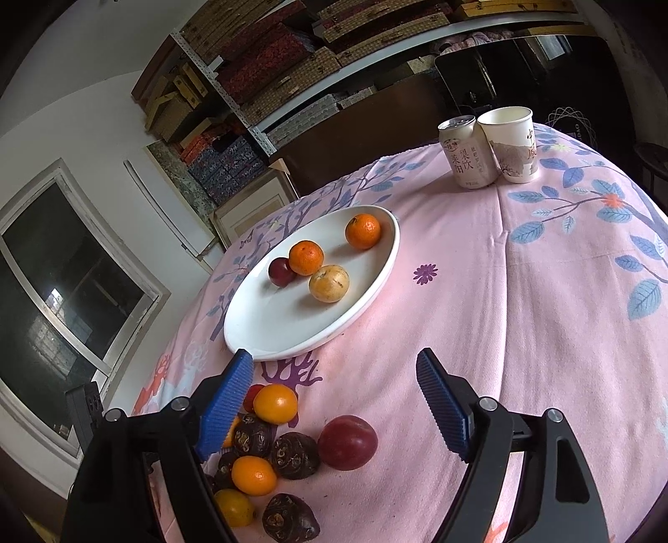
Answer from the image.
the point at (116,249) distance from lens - 1052 mm.
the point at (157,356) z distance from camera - 1093 mm.
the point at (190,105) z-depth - 1068 mm.
